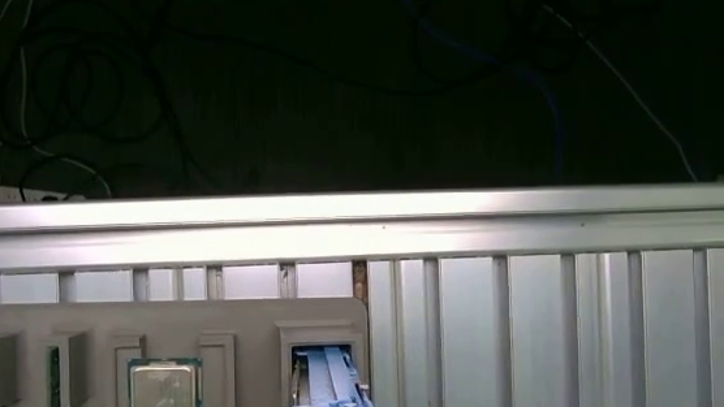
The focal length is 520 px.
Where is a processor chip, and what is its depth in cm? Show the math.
Position in the image: (164, 395)
Edges: (128, 396), (200, 394)
Size in the image = sqrt((200 - 128)^2 + (396 - 394)^2) = 72 px
Physical size: about 3.6 cm
Depth = focal length * physical size / size in the image = 520 * 3.6 / 72 = 26.0 cm
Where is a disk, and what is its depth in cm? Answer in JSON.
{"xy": [330, 382], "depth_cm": 19.0}
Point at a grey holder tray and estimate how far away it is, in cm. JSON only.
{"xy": [21, 320], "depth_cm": 26.9}
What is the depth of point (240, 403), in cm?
27.2
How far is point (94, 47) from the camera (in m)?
1.10
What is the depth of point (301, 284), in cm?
28.5
